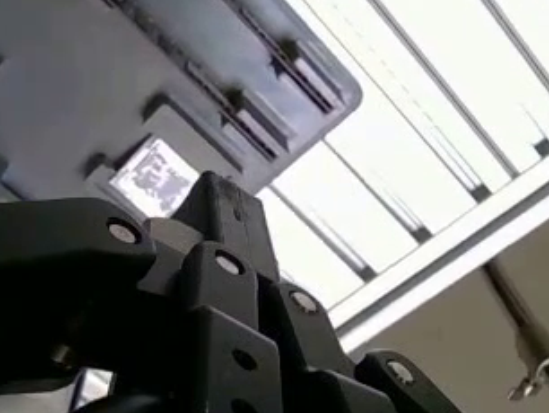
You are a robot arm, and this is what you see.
Query: depth of point (115, 56)
Report lengths in millimetres. A rough figure will do. Answer in JSON.
Result: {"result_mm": 343}
Query: Does the gap between the lens and point (357, 263) exceed 700mm? Answer in JSON.
Result: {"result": false}
Query: Estimate, in the real 3D scene, the distance from the holder at pixel (69, 81) to point (115, 56). Report lengths in millimetres. A rough figure will do. Answer in JSON.
Result: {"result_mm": 27}
Query: Can you tell me whether the holder at pixel (69, 81) or point (449, 316) is closer to the camera? Answer in JSON.
Result: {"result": "holder at pixel (69, 81)"}
Query: How far is point (216, 245) from me, looking through this camera (millimetres)? A rough figure will do. Answer in JSON.
Result: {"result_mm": 125}
Query: does point (377, 54) sit closer to the lens than point (320, 374) does
Answer in JSON.
Result: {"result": false}
